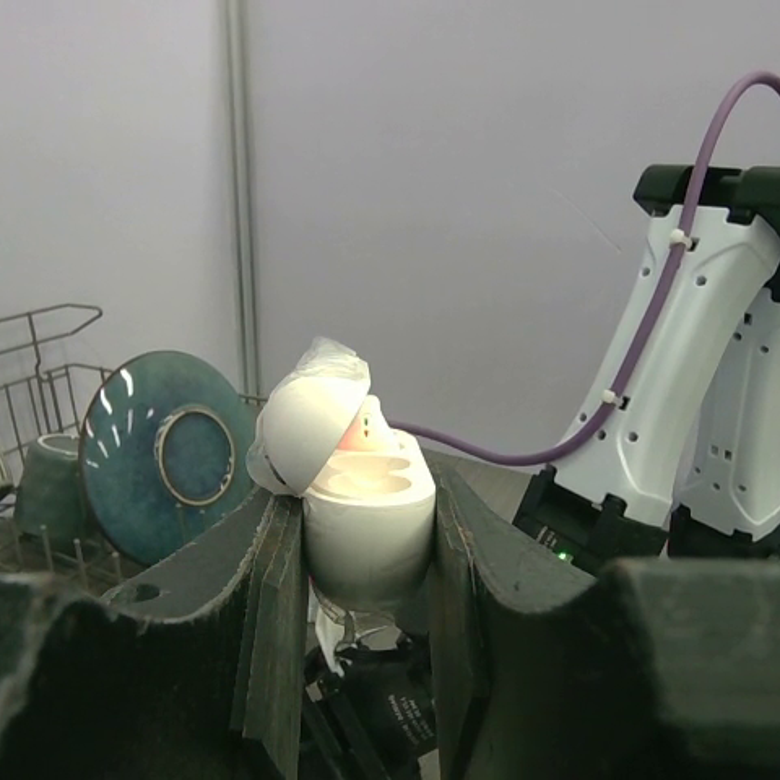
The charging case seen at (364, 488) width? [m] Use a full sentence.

The charging case seen at (364, 488) is approximately 0.024 meters in width.

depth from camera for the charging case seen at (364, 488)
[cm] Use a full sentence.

In camera coordinates, the charging case seen at (364, 488) has a depth of 11.6 centimeters.

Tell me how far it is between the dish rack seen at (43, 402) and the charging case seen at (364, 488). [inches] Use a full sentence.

The segment joining the dish rack seen at (43, 402) and the charging case seen at (364, 488) has a length of 30.3 inches.

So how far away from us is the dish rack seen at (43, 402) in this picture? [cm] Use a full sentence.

Measured from the camera, the dish rack seen at (43, 402) is 77.0 centimeters away.

